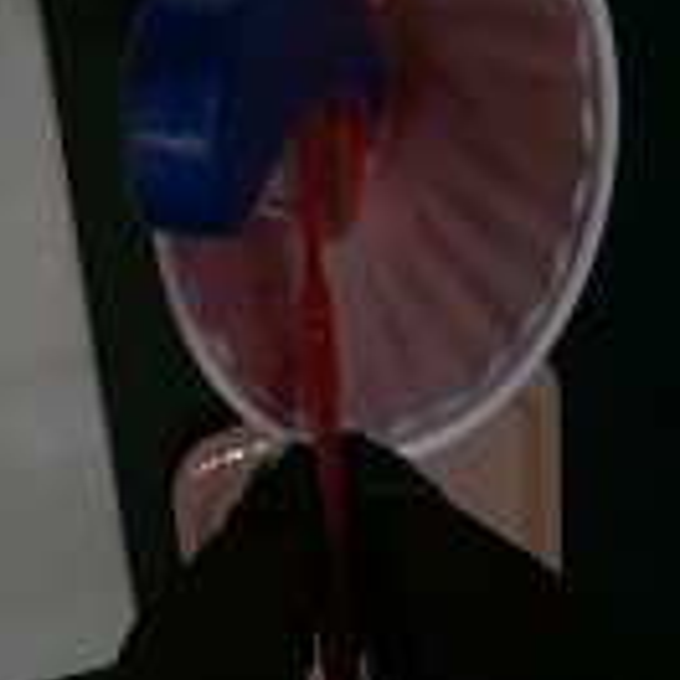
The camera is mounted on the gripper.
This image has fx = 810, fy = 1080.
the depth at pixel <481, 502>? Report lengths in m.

Roughly 0.324 m from the viewpoint.

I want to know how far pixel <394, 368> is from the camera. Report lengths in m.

Estimated at 0.205 m.

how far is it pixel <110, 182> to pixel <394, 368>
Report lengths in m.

The distance is about 0.116 m.

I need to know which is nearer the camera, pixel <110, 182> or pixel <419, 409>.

Going with pixel <419, 409>.

